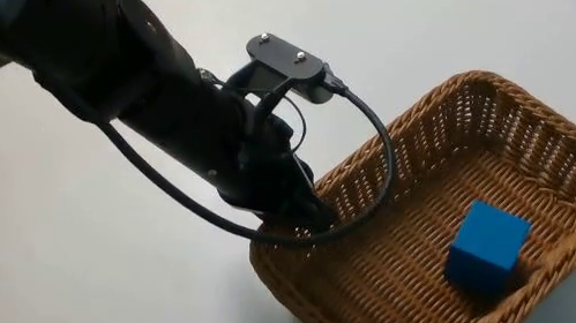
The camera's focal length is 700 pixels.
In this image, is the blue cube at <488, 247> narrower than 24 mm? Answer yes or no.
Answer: no
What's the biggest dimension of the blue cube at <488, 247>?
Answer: 7.4 cm
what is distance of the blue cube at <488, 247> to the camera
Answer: 55.9 cm
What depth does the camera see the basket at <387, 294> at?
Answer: 60.5 cm
